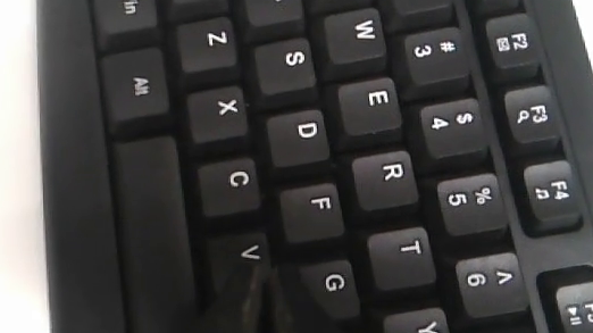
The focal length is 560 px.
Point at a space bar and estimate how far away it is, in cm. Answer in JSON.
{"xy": [159, 285], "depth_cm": 13.4}
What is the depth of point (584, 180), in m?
0.136
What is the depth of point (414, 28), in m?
0.145
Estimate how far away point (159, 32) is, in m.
0.147
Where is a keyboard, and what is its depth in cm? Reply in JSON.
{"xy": [361, 109], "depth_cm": 13.9}
